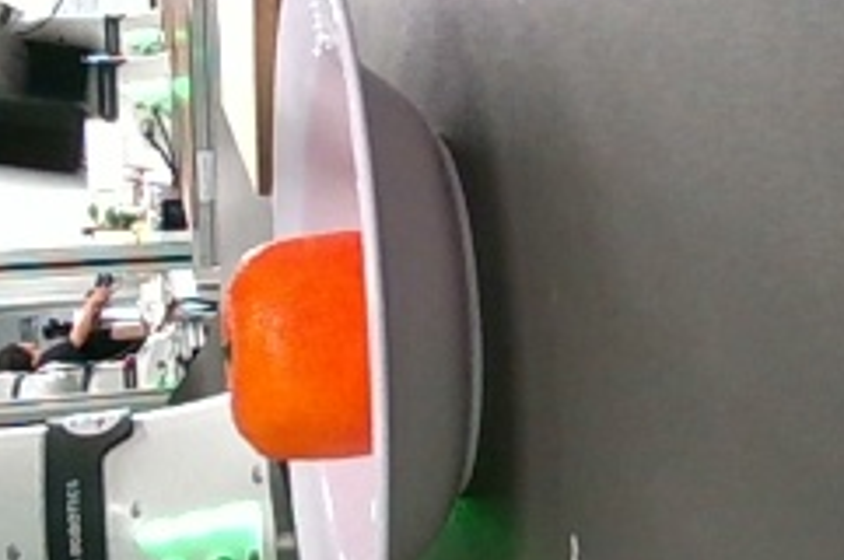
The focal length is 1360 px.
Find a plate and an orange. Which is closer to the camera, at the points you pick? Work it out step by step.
Plate: pixel (362, 166), depth ~ 29.8 cm
Orange: pixel (292, 309), depth ~ 35.8 cm
Compare the depths: 29.8 < 35.8
Closer: plate
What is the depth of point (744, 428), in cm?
19.9
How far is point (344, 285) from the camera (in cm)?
36.0
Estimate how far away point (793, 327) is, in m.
0.183
